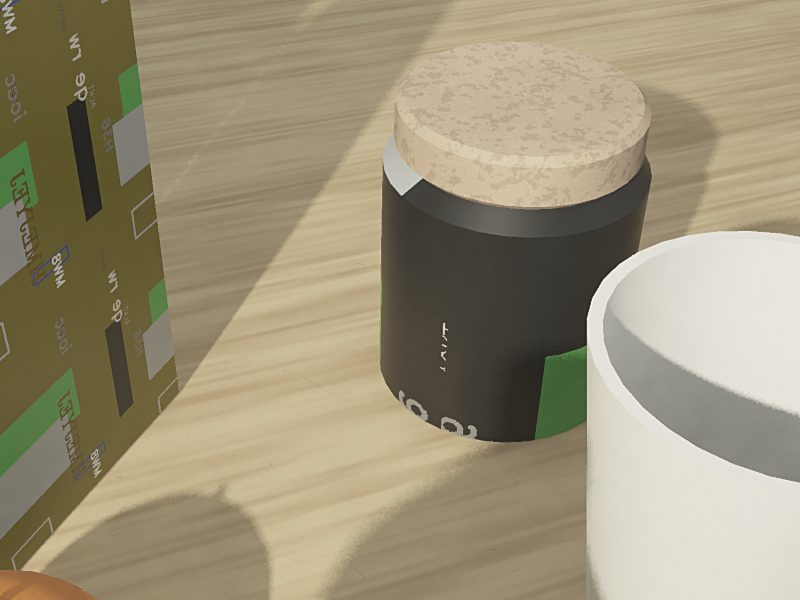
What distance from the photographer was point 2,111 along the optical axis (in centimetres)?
24.0

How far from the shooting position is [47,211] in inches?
10.37

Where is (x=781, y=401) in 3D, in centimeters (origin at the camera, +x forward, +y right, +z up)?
(26.6, 8.8, -2.3)

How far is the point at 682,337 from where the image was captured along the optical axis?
259 mm

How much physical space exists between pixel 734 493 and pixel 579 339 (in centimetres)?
11.6

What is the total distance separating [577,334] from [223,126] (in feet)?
0.73

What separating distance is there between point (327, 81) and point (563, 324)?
0.24 meters

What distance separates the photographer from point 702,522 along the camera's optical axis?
20.5 centimetres

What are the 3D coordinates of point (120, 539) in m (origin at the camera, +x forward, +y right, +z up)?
(0.303, -0.073, -0.063)

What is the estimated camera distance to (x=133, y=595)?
289mm

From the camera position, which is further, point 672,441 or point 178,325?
point 178,325

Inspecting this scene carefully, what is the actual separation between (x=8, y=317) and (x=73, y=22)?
6.7 cm

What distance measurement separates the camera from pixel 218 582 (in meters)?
0.29

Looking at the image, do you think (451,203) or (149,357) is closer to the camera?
(451,203)

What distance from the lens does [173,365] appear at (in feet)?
1.11

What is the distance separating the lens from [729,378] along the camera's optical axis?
0.876ft

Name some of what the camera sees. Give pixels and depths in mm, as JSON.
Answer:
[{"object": "jar", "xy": [505, 232], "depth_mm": 283}]

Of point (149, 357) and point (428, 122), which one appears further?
point (149, 357)
